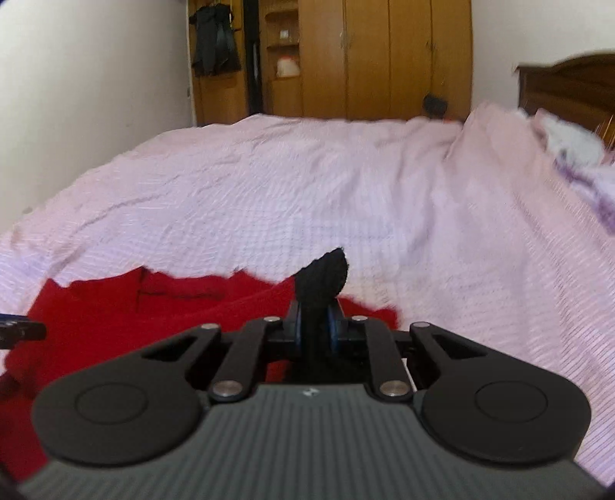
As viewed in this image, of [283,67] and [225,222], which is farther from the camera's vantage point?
[283,67]

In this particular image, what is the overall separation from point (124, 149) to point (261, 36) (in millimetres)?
1837

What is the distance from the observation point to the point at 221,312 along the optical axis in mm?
227

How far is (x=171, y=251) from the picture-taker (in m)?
0.367

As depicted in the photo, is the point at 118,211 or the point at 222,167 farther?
the point at 222,167

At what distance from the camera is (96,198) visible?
567mm

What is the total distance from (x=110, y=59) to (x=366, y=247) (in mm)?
2654

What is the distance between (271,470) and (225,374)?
31 millimetres

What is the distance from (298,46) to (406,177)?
2593 mm

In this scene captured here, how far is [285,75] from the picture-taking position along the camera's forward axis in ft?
7.844

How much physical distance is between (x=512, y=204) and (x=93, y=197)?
0.927 metres

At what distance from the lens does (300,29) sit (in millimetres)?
2014

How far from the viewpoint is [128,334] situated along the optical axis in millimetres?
234

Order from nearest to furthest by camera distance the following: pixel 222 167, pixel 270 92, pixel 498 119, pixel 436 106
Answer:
pixel 222 167 < pixel 498 119 < pixel 436 106 < pixel 270 92

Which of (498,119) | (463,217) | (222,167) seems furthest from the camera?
(498,119)

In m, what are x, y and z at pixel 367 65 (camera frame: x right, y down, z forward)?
(0.483, -1.512, 2.083)

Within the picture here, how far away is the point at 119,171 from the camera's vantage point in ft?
2.437

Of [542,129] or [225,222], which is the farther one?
[542,129]

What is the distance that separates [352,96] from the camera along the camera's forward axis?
224.2 cm

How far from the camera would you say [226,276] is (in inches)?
12.55

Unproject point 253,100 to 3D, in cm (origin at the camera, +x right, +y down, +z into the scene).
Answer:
(-61.2, -150.1, 273.1)

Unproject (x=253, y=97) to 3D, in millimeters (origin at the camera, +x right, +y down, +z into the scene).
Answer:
(-604, -1543, 2720)

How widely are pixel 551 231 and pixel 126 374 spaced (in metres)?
0.508
